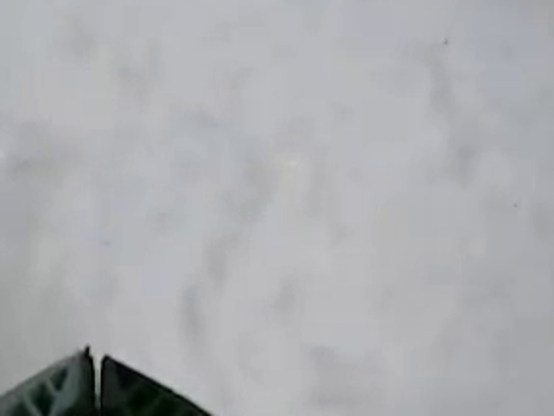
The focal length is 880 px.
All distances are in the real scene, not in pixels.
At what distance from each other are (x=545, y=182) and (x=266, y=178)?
50 millimetres

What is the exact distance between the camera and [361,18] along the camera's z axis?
0.568 feet

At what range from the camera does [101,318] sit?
0.523ft

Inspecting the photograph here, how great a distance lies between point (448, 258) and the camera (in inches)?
6.55

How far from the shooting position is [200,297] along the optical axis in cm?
16.2

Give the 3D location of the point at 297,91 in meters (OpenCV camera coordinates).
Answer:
(0.004, -0.022, 0.170)

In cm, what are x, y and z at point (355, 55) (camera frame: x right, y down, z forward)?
(1.5, -2.9, 17.2)

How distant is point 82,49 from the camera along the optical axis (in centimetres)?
16.9

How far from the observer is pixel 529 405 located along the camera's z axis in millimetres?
163

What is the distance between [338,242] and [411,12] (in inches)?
1.83

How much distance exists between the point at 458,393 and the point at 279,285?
0.117ft

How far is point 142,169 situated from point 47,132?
2.0cm

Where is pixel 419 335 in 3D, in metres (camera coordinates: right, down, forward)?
(0.025, 0.023, 0.163)

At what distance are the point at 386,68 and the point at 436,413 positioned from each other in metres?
0.063

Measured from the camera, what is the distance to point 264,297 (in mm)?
163

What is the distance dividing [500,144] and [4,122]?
93mm

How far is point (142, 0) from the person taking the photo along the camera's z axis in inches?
6.75

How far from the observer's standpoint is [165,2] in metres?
0.172
